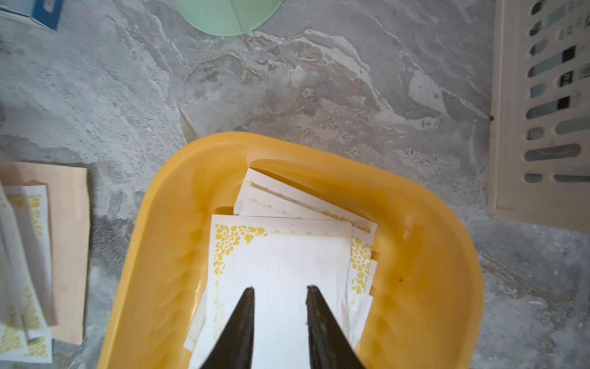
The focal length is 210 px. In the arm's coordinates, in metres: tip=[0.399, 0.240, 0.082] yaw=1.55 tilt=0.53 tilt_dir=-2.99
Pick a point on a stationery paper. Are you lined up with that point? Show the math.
Stationery paper: pixel (277, 255)
Spot straight below the gripper: (291, 261)
Offset right in the picture ~ -0.010 m
Offset up in the picture ~ 0.003 m
Picture right, in the arm's axes = (cos(yaw), sin(yaw)) = (cos(1.55), sin(1.55)) = (0.021, 1.000)
Picture up, in the arm's axes = (-sin(yaw), cos(yaw)) = (-1.000, 0.021)
Move = offset right * picture right + offset up * picture up = -0.010 * (0.021, 1.000) + 0.003 * (-1.000, 0.021) = (-0.003, -0.010) m
Goal = tip + move = (0.399, 0.240) + (-0.003, -0.010) = (0.396, 0.230) m
Distance to move = sqrt((-0.003)**2 + (-0.010)**2) = 0.010 m
Lined up (within 0.02 m)? 0.010 < 0.02, so yes
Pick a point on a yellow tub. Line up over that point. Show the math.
Yellow tub: pixel (427, 310)
Spot straight below the gripper: (291, 261)
Offset right in the picture ~ 0.079 m
Offset up in the picture ~ -0.016 m
Picture right, in the arm's axes = (cos(yaw), sin(yaw)) = (cos(1.55), sin(1.55)) = (0.021, 1.000)
Picture up, in the arm's axes = (-sin(yaw), cos(yaw)) = (-1.000, 0.021)
Move = offset right * picture right + offset up * picture up = 0.079 * (0.021, 1.000) + (-0.016) * (-1.000, 0.021) = (0.018, 0.079) m
Goal = tip + move = (0.399, 0.240) + (0.018, 0.079) = (0.417, 0.319) m
Distance to move = sqrt(0.018**2 + 0.079**2) = 0.081 m
Lined up to begin with (within 0.02 m)? 0.081 >= 0.02, so no
